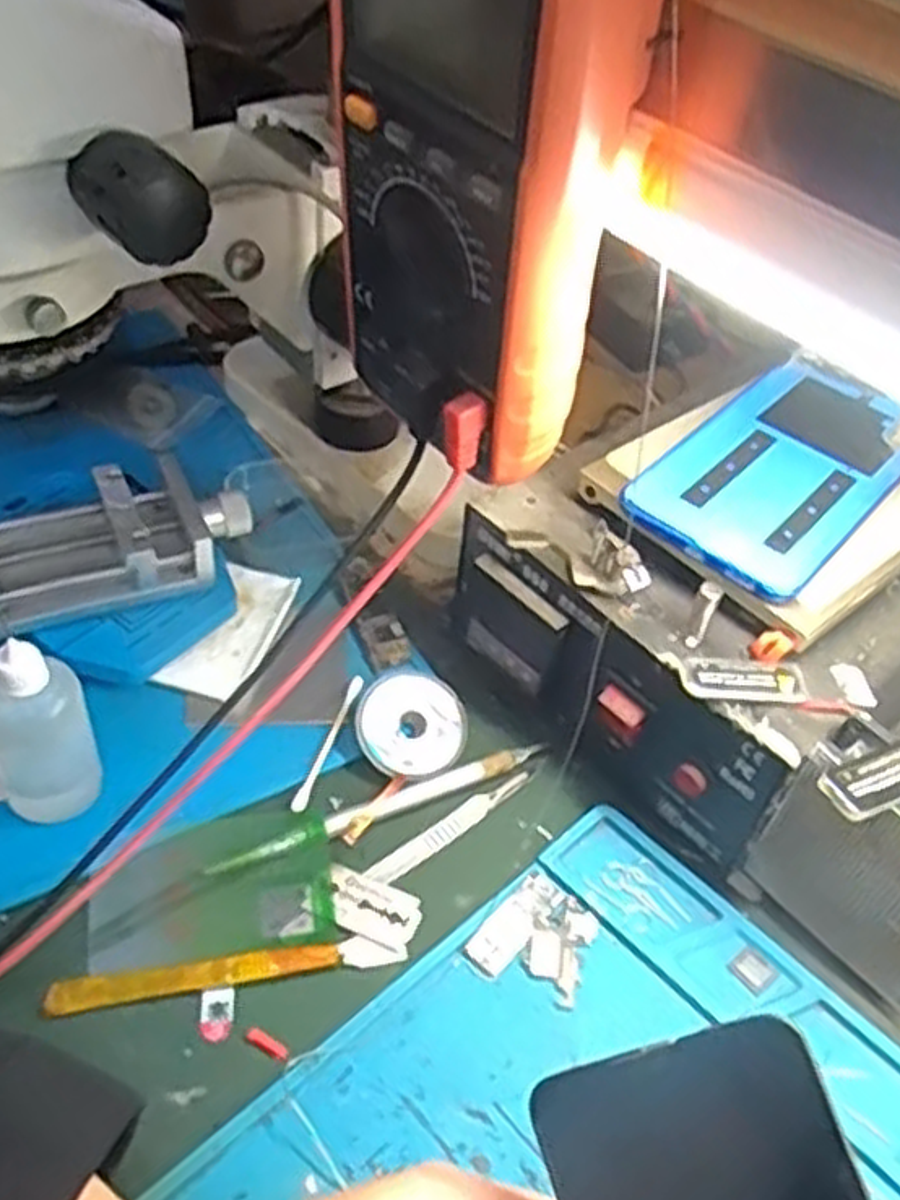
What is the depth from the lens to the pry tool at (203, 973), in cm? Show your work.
Edge pixels: (41, 1004), (399, 948)
Physical size parallel to the image plane ≈ 12.7 cm
Size in pixels = √((399 − 41)² + (1004 − 948)²) = 362 px
Focal length ≈ 1070 px
Depth = focal length × physical size ÷ size in pixels = 1070 × 12.7 ÷ 362 = 37.5 cm
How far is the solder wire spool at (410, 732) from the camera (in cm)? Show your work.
Edge pixels: (353, 725), (467, 725)
Physical size parallel to the image plane ≈ 4.8 cm
Size in pixels = 467 − 353 = 114 px
Depth = focal length × physical size ÷ size in pixels = 1070 × 4.8 ÷ 114 = 45.1 cm
